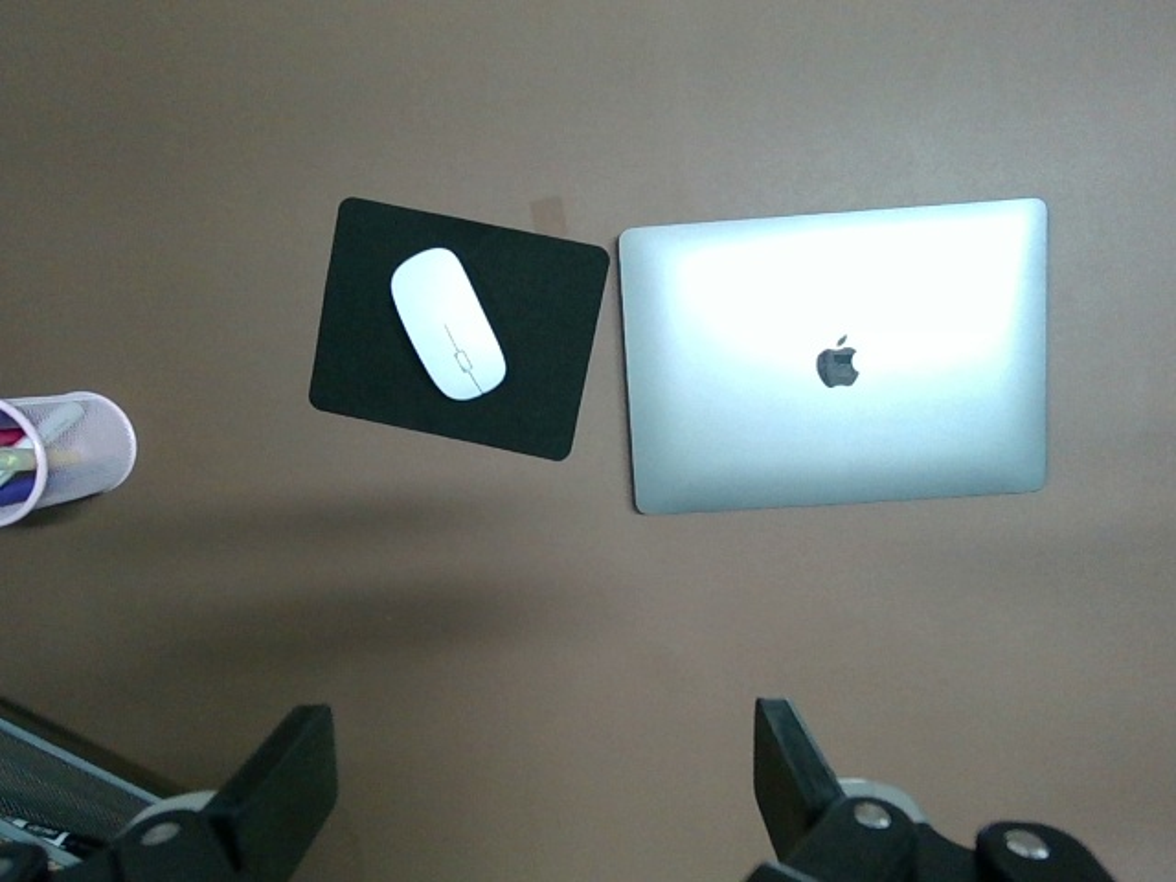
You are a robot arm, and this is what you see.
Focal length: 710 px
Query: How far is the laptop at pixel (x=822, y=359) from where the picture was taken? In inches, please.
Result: 20.4 inches
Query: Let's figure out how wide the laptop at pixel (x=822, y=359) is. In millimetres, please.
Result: 211 millimetres
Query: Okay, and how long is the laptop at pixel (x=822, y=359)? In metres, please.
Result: 0.303 metres
